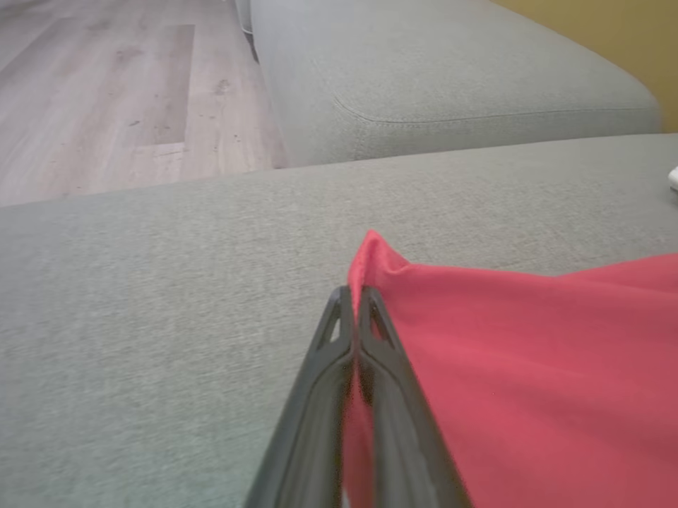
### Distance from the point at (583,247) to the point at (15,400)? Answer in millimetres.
284 millimetres

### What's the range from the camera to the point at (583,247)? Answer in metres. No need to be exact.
0.19 metres

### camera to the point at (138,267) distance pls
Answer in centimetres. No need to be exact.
18 centimetres

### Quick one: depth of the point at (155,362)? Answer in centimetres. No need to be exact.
14 centimetres

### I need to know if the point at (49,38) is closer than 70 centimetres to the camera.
no

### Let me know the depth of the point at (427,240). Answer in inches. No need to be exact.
8 inches

